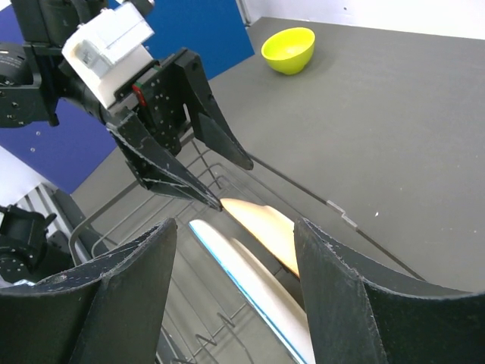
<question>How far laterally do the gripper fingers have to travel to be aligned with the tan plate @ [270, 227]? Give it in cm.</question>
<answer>2.4 cm right</answer>
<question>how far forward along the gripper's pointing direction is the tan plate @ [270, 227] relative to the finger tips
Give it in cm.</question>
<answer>3.8 cm</answer>
